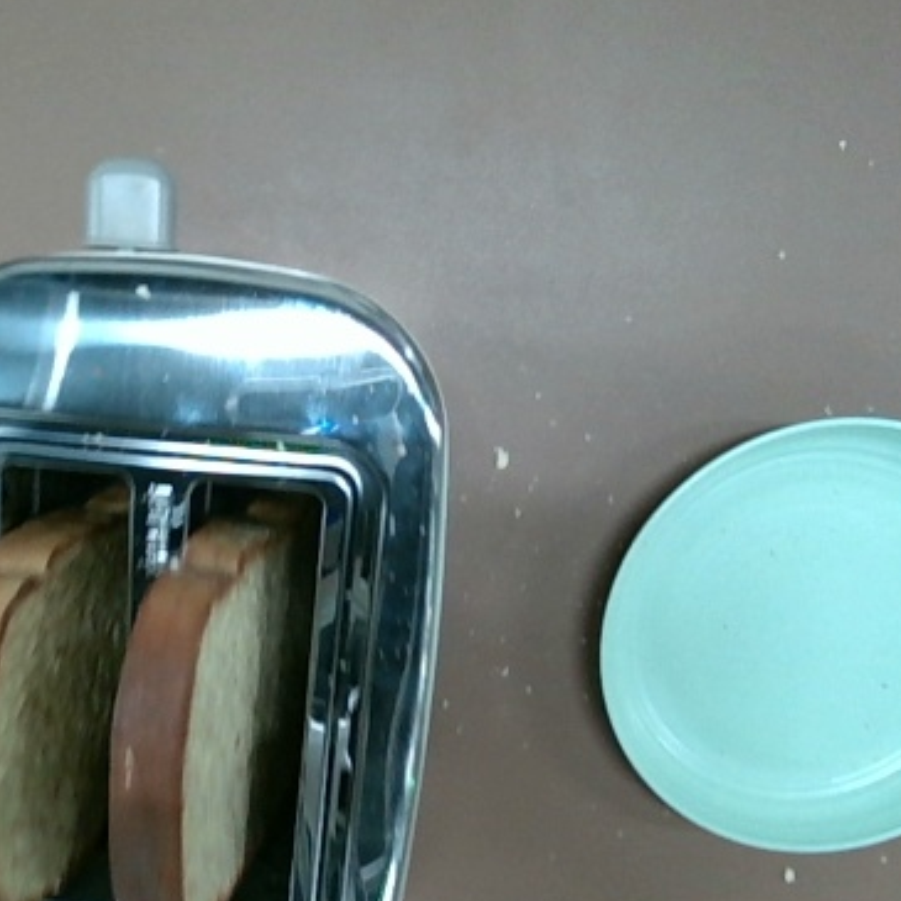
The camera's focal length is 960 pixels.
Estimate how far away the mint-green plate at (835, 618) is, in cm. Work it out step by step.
Actual span ≈ 19.7 cm
Opposite edges: (833, 420), (833, 847)
Span in the image = 847 − 420 = 427 px
Depth = focal length × actual span / span in the image = 960 × 19.7 / 427 = 44.3 cm
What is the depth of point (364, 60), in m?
0.394
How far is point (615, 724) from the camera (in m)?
0.430
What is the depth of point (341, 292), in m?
0.245
